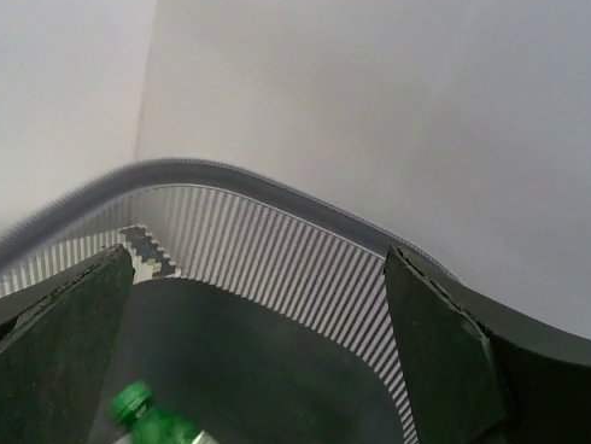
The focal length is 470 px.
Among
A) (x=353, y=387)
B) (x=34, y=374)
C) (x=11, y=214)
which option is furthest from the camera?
(x=11, y=214)

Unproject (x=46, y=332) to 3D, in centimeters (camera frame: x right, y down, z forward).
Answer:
(-5.1, 2.2, 9.4)

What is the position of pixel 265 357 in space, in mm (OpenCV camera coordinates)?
(-24, 108, 382)

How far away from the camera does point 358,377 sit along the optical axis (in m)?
0.348

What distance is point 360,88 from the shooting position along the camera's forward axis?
0.396m

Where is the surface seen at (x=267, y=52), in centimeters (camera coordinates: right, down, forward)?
(-2.8, -16.8, 46.2)

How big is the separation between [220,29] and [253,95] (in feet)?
0.289

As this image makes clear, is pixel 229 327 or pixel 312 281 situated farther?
pixel 229 327

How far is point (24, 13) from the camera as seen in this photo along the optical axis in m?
0.474

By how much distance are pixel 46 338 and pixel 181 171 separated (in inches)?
9.05

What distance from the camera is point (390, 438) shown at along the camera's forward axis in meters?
0.318

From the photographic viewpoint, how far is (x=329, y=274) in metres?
0.337

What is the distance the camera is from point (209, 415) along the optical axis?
421 millimetres

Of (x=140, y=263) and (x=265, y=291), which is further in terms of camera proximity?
(x=265, y=291)

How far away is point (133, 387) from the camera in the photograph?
366mm

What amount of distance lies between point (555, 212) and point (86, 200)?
0.291 metres

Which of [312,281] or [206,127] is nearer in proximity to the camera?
[312,281]

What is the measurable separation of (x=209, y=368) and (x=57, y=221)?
0.203m

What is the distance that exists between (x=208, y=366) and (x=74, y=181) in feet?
1.244

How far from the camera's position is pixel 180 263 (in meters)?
0.348

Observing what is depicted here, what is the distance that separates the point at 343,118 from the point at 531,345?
1.171 ft

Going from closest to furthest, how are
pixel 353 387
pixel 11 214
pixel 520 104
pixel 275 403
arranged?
pixel 520 104
pixel 353 387
pixel 275 403
pixel 11 214

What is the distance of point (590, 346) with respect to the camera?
77mm
